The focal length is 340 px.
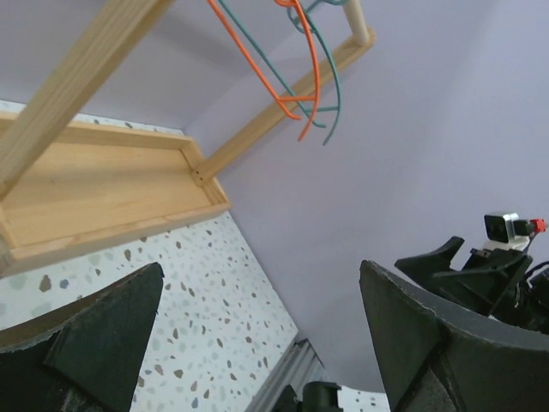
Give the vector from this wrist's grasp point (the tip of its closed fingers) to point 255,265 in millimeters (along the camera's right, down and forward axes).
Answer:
(-64, 140, 823)

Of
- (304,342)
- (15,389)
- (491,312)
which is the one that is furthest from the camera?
(304,342)

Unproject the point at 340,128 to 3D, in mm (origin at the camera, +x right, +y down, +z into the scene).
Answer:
(160, -211, 876)

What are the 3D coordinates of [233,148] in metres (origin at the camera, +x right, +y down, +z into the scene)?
(-0.122, -0.157, 0.881)

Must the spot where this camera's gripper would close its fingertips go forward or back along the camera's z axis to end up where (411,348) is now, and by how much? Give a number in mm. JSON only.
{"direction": "back", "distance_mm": 55}

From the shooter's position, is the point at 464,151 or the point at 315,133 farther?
the point at 315,133

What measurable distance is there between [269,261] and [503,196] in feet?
2.04

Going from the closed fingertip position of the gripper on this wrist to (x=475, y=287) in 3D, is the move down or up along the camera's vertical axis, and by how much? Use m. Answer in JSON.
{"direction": "down", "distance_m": 0.075}

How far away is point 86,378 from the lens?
87mm

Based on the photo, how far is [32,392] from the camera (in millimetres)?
68

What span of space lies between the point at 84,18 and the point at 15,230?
1.142 feet

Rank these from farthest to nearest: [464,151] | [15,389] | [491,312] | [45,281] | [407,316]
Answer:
1. [464,151]
2. [45,281]
3. [491,312]
4. [407,316]
5. [15,389]

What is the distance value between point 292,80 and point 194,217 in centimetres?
45.2

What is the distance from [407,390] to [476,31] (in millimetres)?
887

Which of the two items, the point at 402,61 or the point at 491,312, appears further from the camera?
the point at 402,61

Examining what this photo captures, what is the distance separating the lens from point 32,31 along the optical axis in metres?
0.50

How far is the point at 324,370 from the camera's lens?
968 mm

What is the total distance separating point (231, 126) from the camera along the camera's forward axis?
0.98m

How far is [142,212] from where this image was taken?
70.3cm

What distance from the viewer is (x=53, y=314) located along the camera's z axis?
0.09m

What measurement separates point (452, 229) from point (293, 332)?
505mm

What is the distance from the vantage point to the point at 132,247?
2.099 ft

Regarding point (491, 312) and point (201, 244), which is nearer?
point (491, 312)

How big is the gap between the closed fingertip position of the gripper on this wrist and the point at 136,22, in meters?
0.31

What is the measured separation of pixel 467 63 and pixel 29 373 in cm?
91.6

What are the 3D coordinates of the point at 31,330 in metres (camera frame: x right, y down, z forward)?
(-0.058, 0.028, 0.077)

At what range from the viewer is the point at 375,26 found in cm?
81.5
